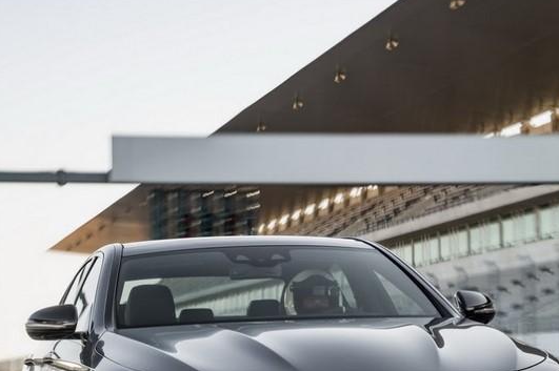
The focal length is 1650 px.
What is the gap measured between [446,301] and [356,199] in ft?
214

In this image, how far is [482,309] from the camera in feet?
23.5

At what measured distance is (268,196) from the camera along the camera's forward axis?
73177mm

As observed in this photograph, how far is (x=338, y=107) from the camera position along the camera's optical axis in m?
56.7

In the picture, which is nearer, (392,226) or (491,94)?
(491,94)

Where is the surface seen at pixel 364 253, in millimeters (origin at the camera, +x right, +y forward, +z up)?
(406, 7922, -327)

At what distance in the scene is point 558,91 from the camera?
5432cm

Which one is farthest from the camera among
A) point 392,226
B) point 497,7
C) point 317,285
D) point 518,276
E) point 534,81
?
point 392,226

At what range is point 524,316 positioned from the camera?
33.4 metres

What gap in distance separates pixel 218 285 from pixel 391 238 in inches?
2436

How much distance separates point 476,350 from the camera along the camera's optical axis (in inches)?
248

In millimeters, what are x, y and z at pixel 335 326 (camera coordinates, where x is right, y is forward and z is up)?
(225, 6679, -570)

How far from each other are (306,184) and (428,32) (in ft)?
39.9

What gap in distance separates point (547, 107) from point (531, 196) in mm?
3127

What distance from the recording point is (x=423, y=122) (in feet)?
195

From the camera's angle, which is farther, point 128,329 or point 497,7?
point 497,7

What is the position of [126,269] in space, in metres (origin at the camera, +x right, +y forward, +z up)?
(-0.71, 7.66, -0.39)

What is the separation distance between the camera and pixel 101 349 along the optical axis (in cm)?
678

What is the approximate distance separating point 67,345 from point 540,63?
142 ft

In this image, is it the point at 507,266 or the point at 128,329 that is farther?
the point at 507,266

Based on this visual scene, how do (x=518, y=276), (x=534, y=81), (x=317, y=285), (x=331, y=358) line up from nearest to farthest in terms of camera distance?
(x=331, y=358) → (x=317, y=285) → (x=518, y=276) → (x=534, y=81)

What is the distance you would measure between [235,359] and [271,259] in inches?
64.5

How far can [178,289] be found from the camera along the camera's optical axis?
7.42m
